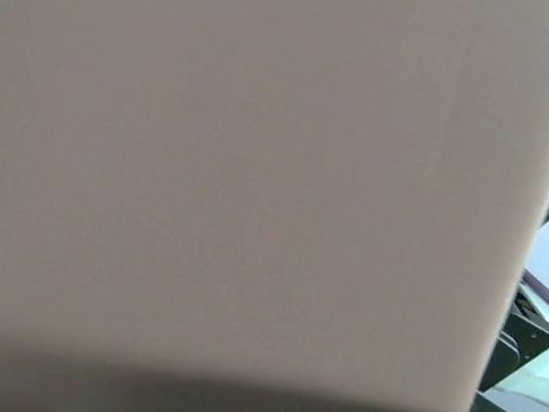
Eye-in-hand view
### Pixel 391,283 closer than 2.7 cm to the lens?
Nope

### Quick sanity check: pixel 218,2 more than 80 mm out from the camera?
Nope

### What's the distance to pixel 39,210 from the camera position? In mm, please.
About 57 mm

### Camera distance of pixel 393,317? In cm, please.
About 6.7 cm

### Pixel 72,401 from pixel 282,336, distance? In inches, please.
About 1.2 in

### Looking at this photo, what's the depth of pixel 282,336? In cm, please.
About 6.7 cm

